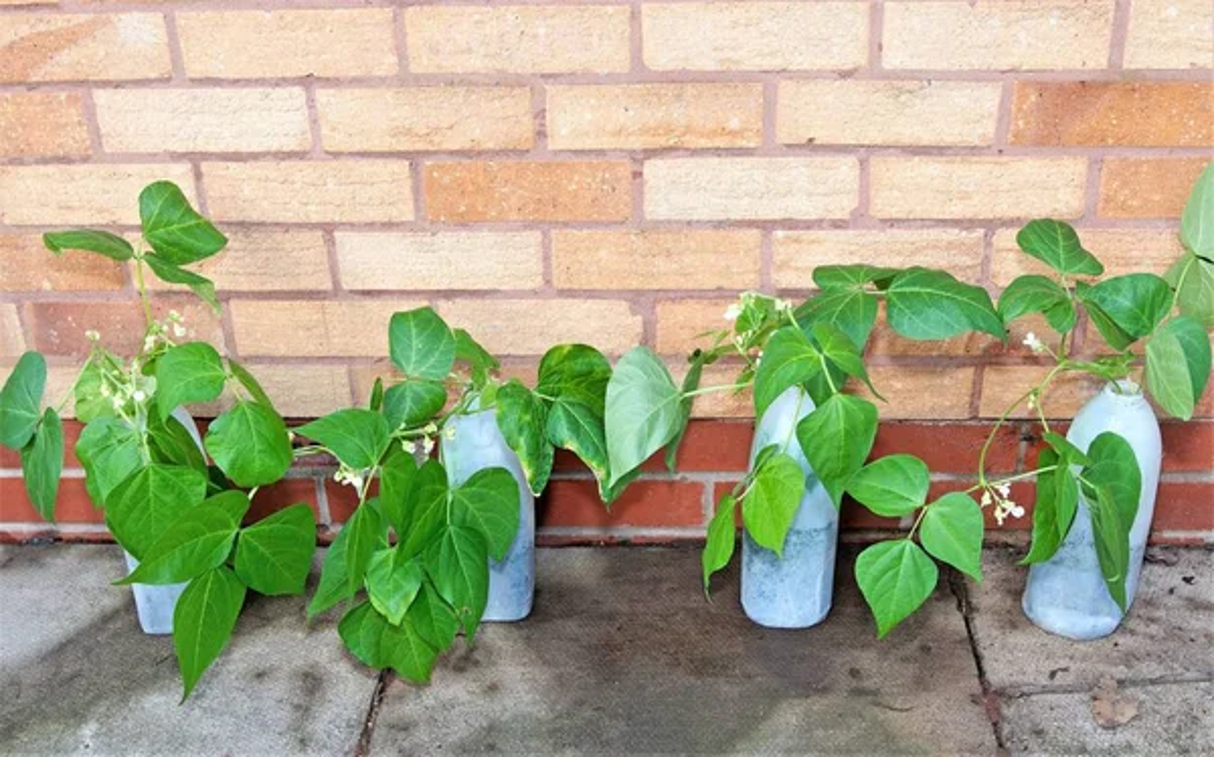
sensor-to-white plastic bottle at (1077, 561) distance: 179cm.
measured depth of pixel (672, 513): 198cm.
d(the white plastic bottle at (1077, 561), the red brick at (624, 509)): 46cm.
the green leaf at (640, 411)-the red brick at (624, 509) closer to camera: The green leaf.
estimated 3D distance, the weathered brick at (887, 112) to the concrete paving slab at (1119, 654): 55cm.
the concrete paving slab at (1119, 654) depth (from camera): 179cm.
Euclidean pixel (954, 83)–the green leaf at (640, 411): 43cm.
